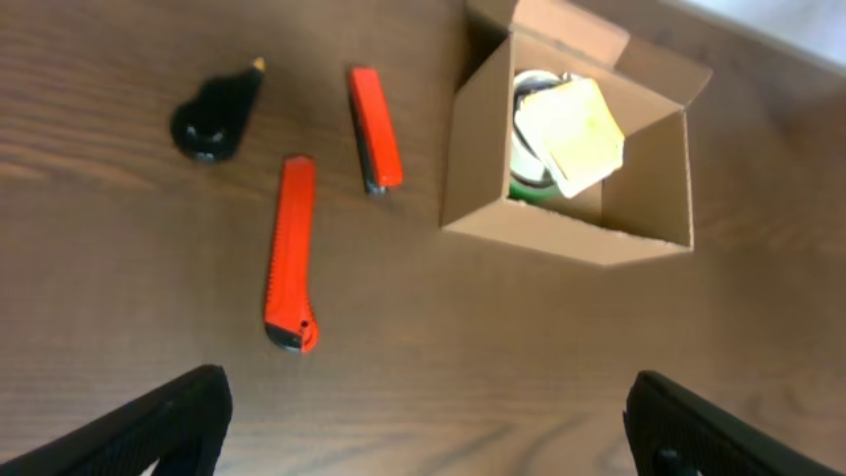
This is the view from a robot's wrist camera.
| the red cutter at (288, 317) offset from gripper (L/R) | 3.7 in to the left |
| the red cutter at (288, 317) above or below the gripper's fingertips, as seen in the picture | above |
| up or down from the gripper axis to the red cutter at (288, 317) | down |
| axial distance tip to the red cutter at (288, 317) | 6.8 in |
